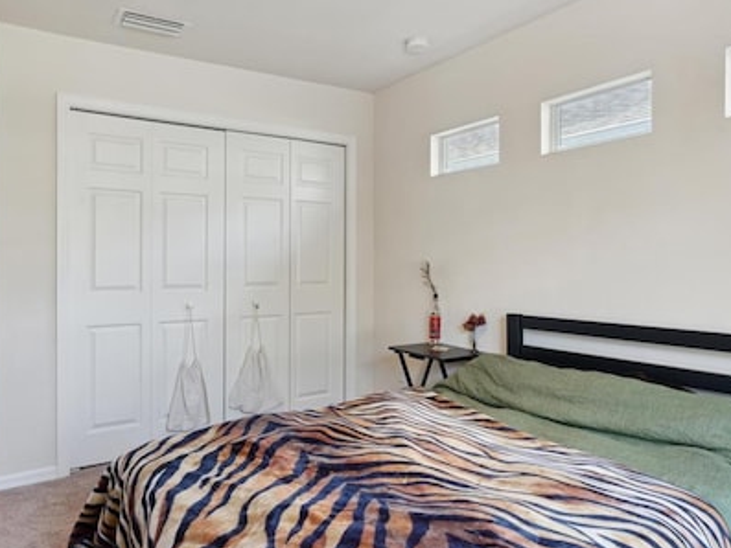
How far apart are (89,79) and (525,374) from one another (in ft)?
9.64

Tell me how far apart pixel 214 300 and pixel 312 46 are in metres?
1.73

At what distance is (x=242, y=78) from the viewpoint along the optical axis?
3.84 m

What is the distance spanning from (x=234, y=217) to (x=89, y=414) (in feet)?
5.02

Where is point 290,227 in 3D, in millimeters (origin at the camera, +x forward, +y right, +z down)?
(4084, -546, -336)

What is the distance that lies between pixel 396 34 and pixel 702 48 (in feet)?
5.15

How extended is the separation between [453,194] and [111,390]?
8.03 feet

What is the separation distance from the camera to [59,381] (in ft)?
10.5

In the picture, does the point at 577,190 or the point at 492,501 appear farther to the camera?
the point at 577,190

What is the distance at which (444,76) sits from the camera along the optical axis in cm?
369

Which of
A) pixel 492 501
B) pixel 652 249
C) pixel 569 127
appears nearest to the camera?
pixel 492 501

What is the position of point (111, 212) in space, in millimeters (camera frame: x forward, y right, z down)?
(3407, -1536, -370)

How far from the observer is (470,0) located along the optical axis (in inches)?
112

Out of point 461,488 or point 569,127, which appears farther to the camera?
point 569,127

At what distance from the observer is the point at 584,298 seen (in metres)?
2.79

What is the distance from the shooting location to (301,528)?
1.29 meters

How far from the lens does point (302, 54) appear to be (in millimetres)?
3562

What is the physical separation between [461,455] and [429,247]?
6.96 feet

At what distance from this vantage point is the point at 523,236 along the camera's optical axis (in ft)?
10.2

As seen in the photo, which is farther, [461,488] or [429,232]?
[429,232]

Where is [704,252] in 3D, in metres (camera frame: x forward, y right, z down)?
(2.34, 1.39, -0.09)

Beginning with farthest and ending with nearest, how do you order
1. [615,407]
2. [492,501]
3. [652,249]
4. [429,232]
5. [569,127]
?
[429,232] > [569,127] > [652,249] > [615,407] > [492,501]

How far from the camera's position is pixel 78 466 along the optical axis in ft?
10.8
